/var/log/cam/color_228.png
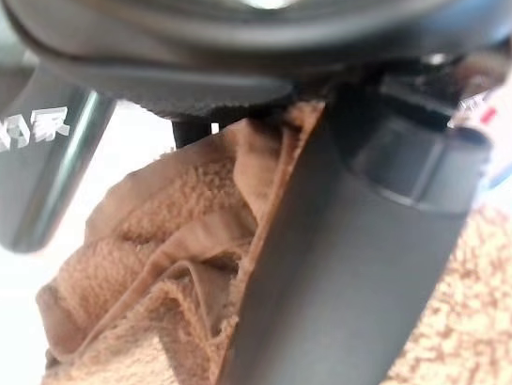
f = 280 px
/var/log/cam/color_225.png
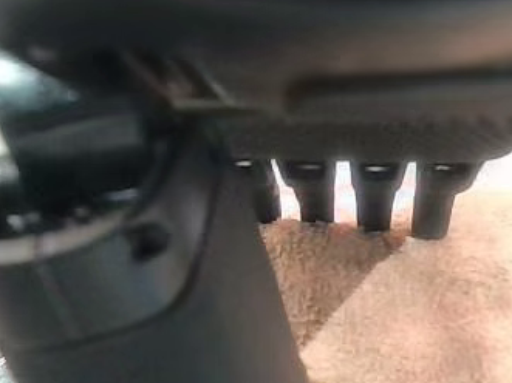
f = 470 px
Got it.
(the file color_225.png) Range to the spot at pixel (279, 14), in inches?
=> about 2.0 inches
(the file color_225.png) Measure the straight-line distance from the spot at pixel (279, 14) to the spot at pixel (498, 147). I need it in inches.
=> about 2.1 inches
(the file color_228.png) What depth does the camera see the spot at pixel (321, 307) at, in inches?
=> about 2.4 inches
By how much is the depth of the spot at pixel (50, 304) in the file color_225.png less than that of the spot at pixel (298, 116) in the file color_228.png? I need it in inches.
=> 1.0 inches
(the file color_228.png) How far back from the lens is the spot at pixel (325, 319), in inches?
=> about 2.5 inches
